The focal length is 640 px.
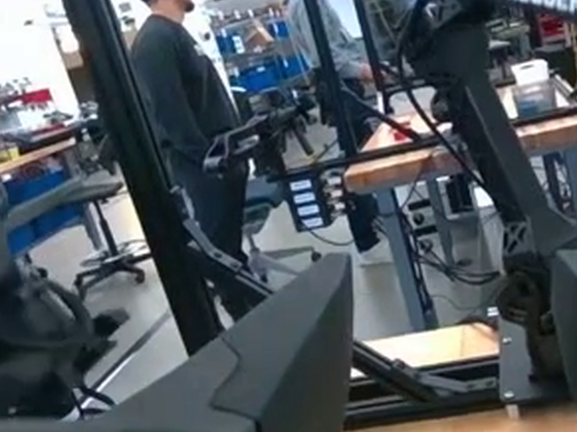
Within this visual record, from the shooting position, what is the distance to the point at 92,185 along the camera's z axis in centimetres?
404.2

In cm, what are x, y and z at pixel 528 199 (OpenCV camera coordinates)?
(23.2, -1.6, 59.3)

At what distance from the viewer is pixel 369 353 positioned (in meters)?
0.678

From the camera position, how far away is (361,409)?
69.7 cm

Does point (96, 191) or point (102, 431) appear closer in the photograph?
point (102, 431)

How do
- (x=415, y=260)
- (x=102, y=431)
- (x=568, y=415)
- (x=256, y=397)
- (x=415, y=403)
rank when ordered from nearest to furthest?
(x=102, y=431)
(x=256, y=397)
(x=568, y=415)
(x=415, y=403)
(x=415, y=260)

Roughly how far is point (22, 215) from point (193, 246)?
3533 mm

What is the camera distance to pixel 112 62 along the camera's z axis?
65.2 centimetres

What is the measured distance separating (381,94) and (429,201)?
0.697 meters

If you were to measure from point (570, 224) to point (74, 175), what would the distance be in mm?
3945

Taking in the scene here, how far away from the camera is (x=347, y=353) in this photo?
0.323ft

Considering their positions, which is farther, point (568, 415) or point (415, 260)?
point (415, 260)

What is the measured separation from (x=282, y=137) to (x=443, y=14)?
5.133 ft

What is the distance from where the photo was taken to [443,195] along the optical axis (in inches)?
114.86

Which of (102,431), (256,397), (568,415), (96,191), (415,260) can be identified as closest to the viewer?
(102,431)

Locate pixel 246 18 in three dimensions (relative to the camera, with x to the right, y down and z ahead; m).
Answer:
(-0.309, -1.543, 5.043)

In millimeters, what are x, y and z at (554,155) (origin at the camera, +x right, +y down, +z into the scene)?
(848, -191, 1937)

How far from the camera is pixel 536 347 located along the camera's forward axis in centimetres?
63.0

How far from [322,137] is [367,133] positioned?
16.2 centimetres

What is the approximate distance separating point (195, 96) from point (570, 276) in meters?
2.545

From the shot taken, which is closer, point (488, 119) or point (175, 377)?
point (175, 377)

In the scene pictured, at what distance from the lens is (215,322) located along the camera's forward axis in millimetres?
716

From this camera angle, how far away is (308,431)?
75mm
